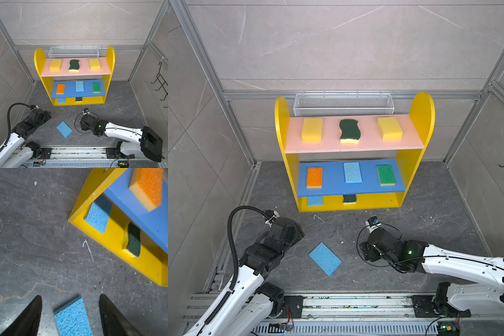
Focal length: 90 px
left or right of the jaws: the thin scrap at (89,249) The side of the gripper that the thin scrap at (89,249) is on is the right.
How far is it, along the gripper's heading, from the fingertips to the thin scrap at (89,249) (centimetres)? Roughly is fine. Looking down the gripper's axis, the fingertips are behind the thin scrap at (89,249) by 20 centimeters.
